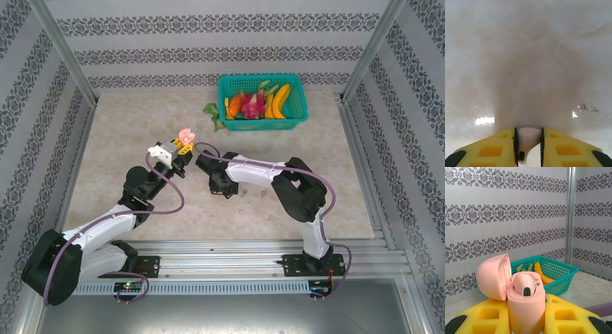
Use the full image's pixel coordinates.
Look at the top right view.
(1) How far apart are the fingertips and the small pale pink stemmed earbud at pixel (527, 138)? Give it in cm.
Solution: 0.7 cm.
